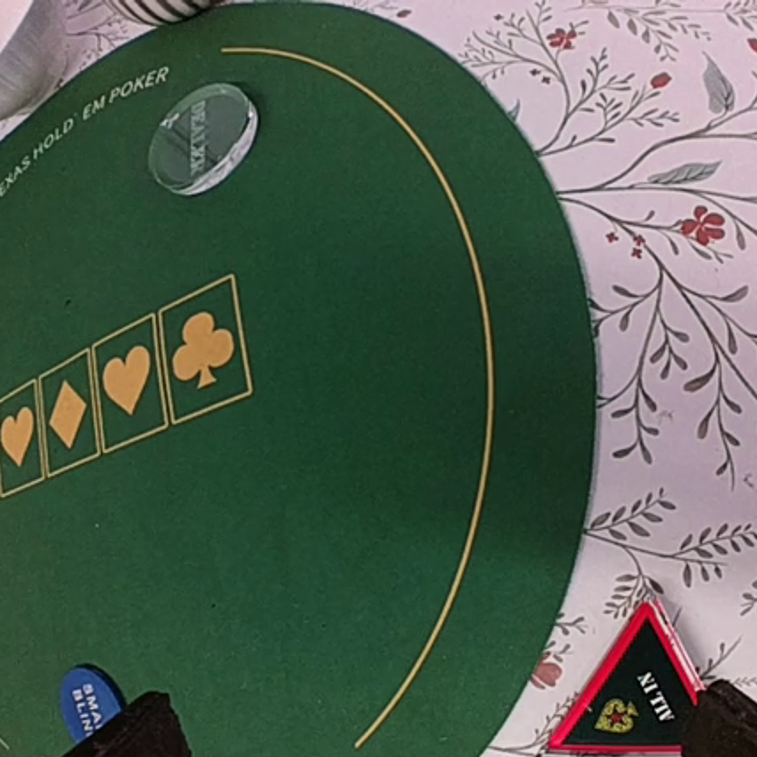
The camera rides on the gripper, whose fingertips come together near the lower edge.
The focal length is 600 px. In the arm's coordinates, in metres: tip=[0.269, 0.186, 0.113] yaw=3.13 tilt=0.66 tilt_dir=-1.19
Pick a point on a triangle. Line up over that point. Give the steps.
Triangle: pixel (630, 715)
Spot straight below the gripper: (524, 625)
Error right in the image ≈ 0.035 m
Error up in the image ≈ -0.032 m
Image right, in the arm's axes = (cos(yaw), sin(yaw)) = (cos(3.13), sin(3.13)) = (-1.000, 0.012)
Image up, in the arm's axes = (-sin(yaw), cos(yaw)) = (-0.012, -1.000)
Move = error right × image right + error up × image up = 0.035 × (-1.000, 0.012) + (-0.032) × (-0.012, -1.000) = (-0.035, 0.032) m
Target = tip + move = (0.269, 0.186) + (-0.035, 0.032) = (0.234, 0.218) m
Distance to move = √((-0.035)² + 0.032²) = 0.047 m
Lined up already (within 0.02 m)? 0.047 ≥ 0.02, so no
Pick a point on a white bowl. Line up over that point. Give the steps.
White bowl: pixel (6, 61)
Spot straight below the gripper: (524, 625)
Error right in the image ≈ -0.278 m
Error up in the image ≈ 0.306 m
Image right, in the arm's axes = (cos(yaw), sin(yaw)) = (cos(3.13), sin(3.13)) = (-1.000, 0.012)
Image up, in the arm's axes = (-sin(yaw), cos(yaw)) = (-0.012, -1.000)
Move = error right × image right + error up × image up = -0.278 × (-1.000, 0.012) + 0.306 × (-0.012, -1.000) = (0.274, -0.309) m
Target = tip + move = (0.269, 0.186) + (0.274, -0.309) = (0.543, -0.123) m
Distance to move = √(0.274² + (-0.309)²) = 0.413 m
Lined up already (within 0.02 m)? 0.413 ≥ 0.02, so no
